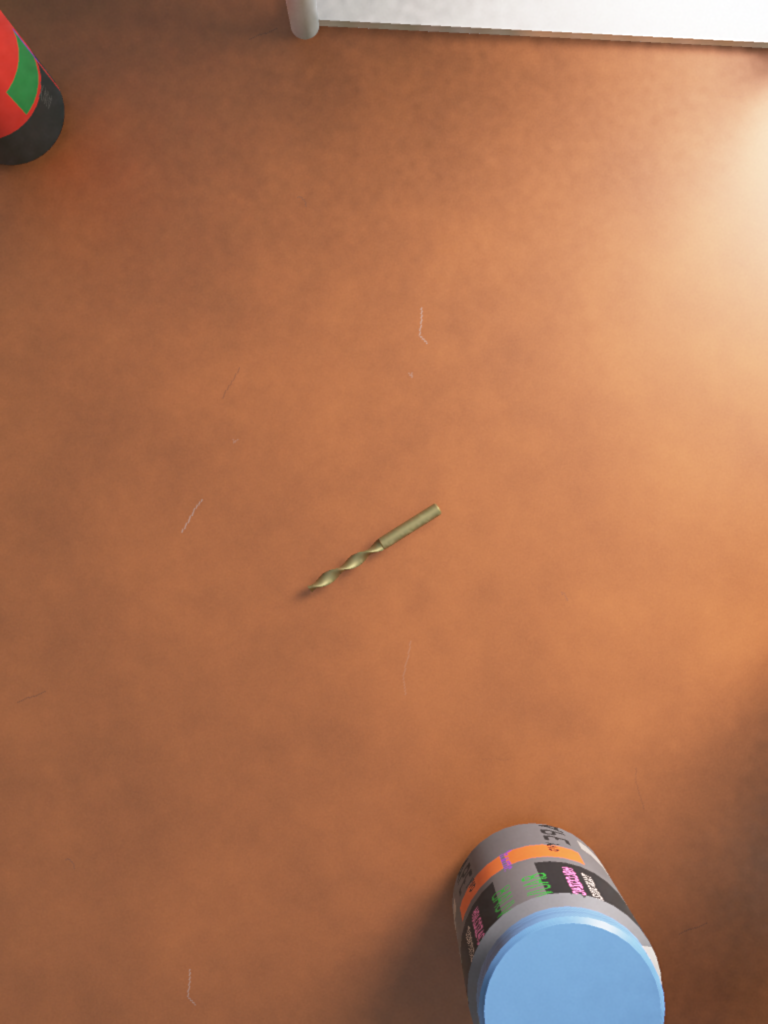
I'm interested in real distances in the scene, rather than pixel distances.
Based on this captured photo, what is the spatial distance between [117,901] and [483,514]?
0.268 metres

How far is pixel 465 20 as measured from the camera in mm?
573

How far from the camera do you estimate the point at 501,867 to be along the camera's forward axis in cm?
52.5

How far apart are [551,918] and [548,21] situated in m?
0.420

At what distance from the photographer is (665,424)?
0.582 metres

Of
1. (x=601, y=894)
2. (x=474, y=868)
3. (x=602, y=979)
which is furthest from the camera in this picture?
(x=474, y=868)

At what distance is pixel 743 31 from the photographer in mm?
573

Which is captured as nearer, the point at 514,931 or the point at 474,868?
the point at 514,931

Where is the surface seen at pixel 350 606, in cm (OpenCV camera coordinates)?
(-1.7, 4.7, 58.2)

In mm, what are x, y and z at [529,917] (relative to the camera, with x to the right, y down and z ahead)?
(58, 162, 463)

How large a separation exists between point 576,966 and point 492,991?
3.4cm

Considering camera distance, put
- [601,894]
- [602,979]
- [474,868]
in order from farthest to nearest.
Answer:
[474,868], [601,894], [602,979]

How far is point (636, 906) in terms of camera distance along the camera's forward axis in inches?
22.94

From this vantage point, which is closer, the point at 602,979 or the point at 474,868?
the point at 602,979

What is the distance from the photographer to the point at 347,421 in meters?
0.582

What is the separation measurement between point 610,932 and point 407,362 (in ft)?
0.927

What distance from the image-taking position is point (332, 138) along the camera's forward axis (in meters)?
0.581

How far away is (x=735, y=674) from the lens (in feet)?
1.910

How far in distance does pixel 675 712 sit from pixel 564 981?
0.562ft

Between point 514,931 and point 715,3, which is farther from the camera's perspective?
point 715,3

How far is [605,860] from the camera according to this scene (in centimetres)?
58.3

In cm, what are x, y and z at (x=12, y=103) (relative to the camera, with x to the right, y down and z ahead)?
(-16.5, -18.2, 51.5)

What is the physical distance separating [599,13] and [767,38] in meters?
0.084
